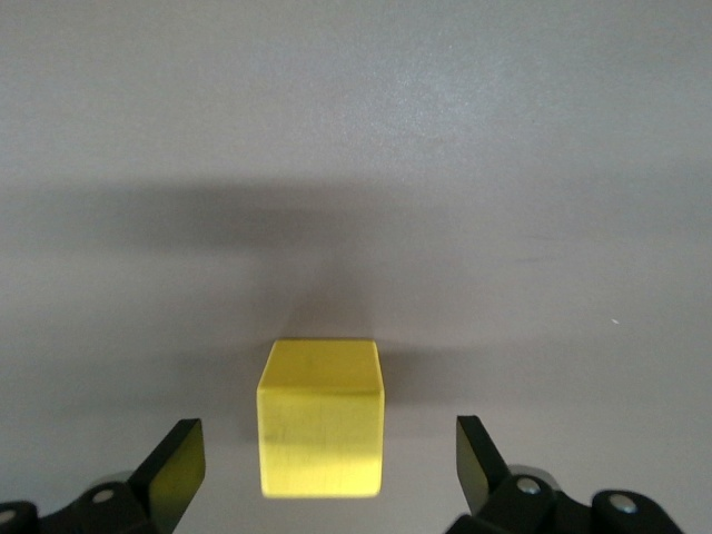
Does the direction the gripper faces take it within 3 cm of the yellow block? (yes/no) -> Yes.
